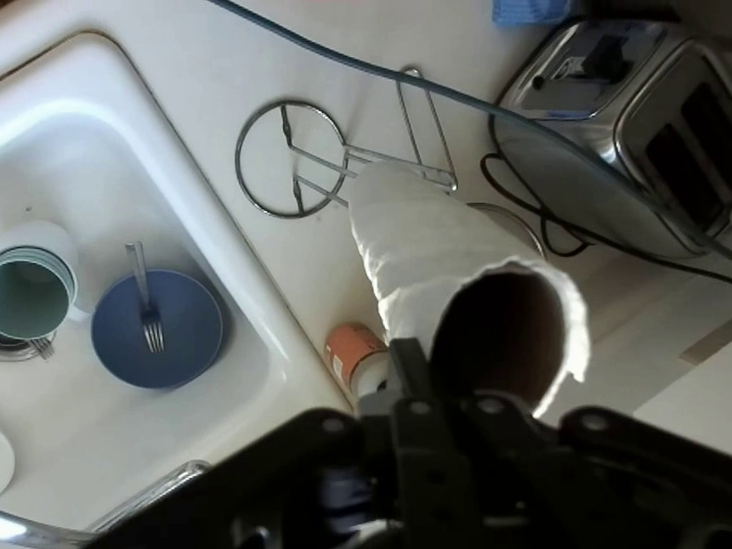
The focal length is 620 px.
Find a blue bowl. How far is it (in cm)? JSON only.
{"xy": [193, 331], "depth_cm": 85.4}
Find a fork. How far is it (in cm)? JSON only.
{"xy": [145, 299], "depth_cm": 82.8}
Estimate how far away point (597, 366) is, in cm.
77.7
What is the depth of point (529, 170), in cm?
72.1
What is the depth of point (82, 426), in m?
0.91
